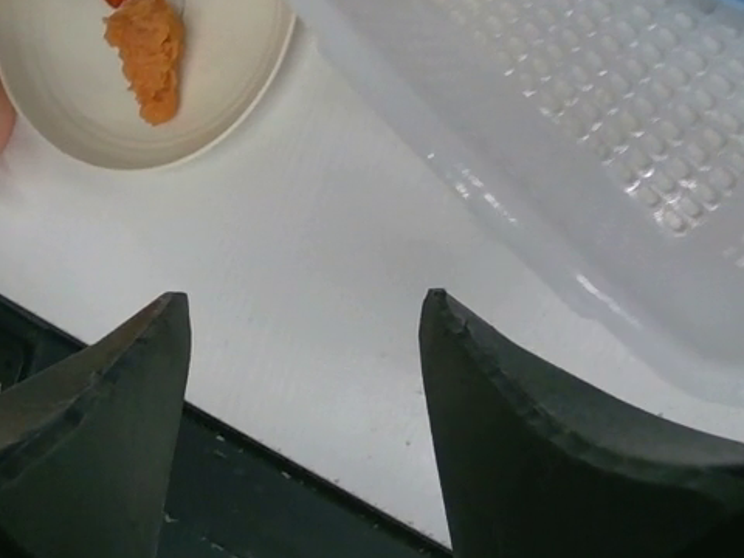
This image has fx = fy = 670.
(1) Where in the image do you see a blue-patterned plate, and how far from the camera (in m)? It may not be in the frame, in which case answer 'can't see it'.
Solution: can't see it
